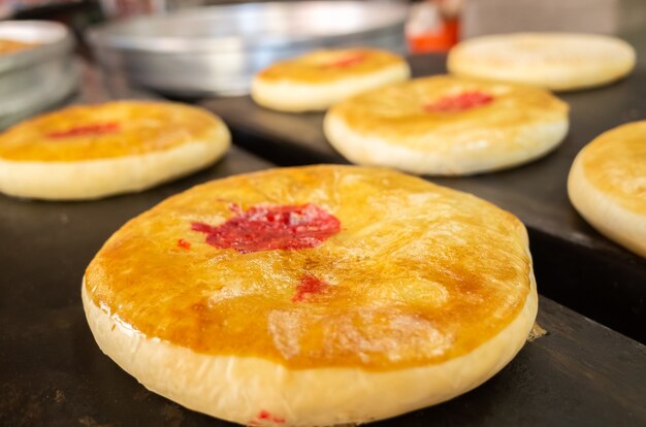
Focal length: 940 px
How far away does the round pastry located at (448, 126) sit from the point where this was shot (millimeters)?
571 millimeters

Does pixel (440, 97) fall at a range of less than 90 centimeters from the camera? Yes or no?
Yes

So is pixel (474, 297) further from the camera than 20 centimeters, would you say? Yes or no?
Yes

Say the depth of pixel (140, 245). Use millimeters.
451 millimeters

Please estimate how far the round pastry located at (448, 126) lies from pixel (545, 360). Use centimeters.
19.7 centimeters

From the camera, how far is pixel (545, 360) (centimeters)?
41.5 centimeters

